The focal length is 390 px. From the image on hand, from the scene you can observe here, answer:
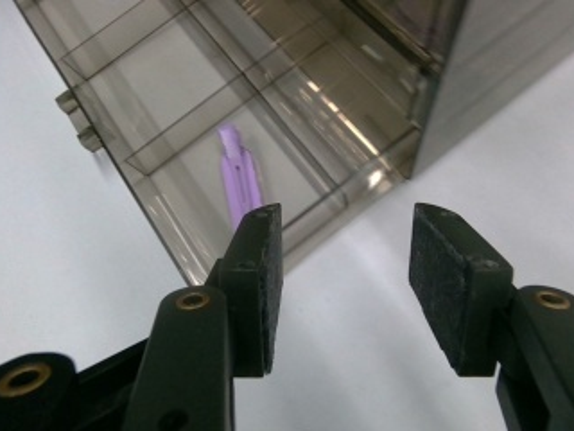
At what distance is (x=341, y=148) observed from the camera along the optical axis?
0.572ft

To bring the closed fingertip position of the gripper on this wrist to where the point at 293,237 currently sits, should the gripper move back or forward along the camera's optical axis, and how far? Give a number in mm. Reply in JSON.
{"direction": "forward", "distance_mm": 56}

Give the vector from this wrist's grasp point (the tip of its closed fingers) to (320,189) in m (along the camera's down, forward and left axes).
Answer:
(-0.018, 0.059, 0.003)

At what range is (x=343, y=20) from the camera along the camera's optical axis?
19.4 cm

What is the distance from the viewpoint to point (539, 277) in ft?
0.472

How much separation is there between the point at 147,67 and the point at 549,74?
19.7 cm

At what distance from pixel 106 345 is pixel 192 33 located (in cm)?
15.9

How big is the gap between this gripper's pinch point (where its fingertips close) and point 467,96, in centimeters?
6.3

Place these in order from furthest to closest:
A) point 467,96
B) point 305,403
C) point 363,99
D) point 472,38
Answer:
point 363,99 > point 305,403 > point 467,96 > point 472,38

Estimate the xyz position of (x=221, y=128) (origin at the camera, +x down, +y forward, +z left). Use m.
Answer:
(-0.041, 0.188, 0.031)

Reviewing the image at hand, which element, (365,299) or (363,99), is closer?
(365,299)

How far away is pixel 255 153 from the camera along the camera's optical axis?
0.597 feet

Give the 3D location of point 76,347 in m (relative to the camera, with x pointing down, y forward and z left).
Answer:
(0.056, 0.172, 0.089)

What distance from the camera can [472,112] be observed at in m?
0.142

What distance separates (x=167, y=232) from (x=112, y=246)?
1.06 inches

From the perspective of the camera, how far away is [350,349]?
0.491 ft

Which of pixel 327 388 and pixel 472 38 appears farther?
pixel 327 388

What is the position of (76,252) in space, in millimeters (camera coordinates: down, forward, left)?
(17, 185, 96)

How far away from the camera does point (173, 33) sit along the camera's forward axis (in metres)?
0.213

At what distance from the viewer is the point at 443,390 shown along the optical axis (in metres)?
0.139

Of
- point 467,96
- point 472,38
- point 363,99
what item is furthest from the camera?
point 363,99

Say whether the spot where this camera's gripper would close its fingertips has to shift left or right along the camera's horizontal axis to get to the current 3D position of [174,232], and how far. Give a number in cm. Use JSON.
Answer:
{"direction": "left", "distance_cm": 6.7}

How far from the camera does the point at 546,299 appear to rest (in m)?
0.065

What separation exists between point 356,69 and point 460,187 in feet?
0.246

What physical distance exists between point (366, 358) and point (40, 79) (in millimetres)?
221

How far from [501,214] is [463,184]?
0.064 feet

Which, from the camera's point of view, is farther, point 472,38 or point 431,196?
point 431,196
